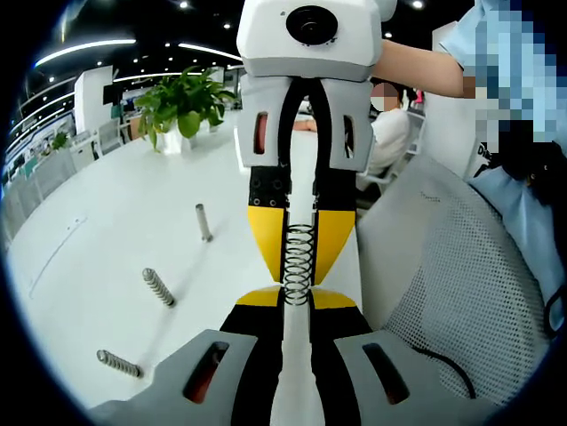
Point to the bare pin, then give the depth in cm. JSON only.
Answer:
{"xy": [204, 221], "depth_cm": 23.8}

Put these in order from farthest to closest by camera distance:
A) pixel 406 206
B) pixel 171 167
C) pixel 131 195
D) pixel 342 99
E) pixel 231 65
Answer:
pixel 231 65, pixel 171 167, pixel 131 195, pixel 406 206, pixel 342 99

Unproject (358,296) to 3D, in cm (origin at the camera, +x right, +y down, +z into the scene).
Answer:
(8.7, 10.0, 19.4)

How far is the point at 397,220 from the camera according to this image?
0.220m

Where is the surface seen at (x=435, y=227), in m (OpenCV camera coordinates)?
(0.174, 0.018, 0.164)

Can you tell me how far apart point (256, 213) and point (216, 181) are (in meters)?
0.339

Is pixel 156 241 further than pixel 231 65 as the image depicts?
No

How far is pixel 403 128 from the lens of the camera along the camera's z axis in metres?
0.778

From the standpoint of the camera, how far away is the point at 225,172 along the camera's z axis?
1.453 feet

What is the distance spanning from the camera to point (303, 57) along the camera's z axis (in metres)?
0.071

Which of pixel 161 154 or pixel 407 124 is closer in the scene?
pixel 161 154

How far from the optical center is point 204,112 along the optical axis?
1.765 ft

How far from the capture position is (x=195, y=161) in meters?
0.504

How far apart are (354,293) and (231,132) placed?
0.851 meters

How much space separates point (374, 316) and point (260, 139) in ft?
0.740

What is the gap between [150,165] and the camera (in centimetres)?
48.1

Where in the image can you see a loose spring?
[299, 256]

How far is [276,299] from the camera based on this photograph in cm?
9.3

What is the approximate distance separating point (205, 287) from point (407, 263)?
24.3cm
